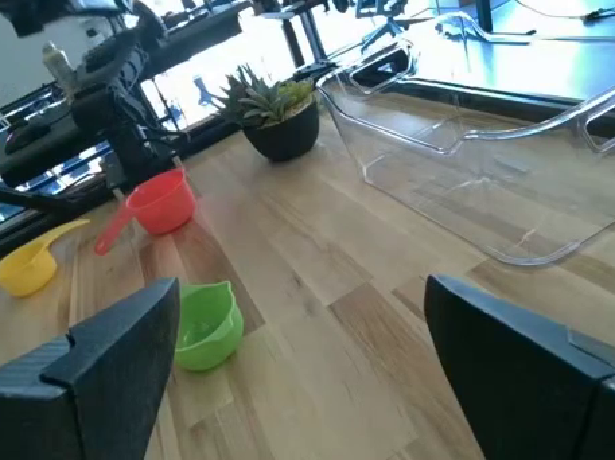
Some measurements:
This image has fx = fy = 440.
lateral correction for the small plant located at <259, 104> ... left
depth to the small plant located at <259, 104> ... 52.6 centimeters
